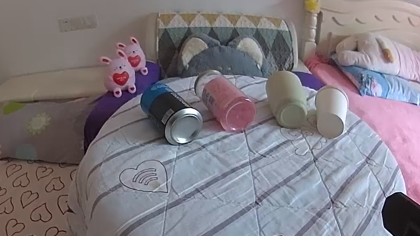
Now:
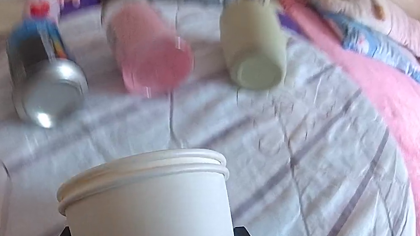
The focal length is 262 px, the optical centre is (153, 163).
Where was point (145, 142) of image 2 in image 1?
[236, 151]
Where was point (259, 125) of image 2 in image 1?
[294, 143]
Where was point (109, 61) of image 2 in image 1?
[206, 113]
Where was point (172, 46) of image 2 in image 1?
[245, 102]
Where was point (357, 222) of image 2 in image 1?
[356, 184]
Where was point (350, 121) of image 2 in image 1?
[351, 138]
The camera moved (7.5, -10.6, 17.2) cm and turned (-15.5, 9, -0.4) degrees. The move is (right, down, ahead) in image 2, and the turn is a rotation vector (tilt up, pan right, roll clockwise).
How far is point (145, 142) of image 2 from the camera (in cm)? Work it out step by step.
Same point in image 1: (236, 151)
Lens distortion: small
Corrected for the turn = (236, 151) rotated by (15.5, -9, 0.4) degrees = (196, 79)
Disparity in y = 79 - 142 = -63 px
Pixels from centre = 79 - 163 = -84 px
Depth = (focal length * move down - pixels from centre * move ahead) / disparity = (262 * (-10.6) - (-84) * 17.2) / (-63) = (-2777.2 - (-1444.8)) / (-63) = -1332.4 / (-63) = 21.1 cm
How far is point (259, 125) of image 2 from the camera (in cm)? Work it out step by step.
Same point in image 1: (294, 143)
Lens distortion: too large to triangulate
Depth: about 23.6 cm
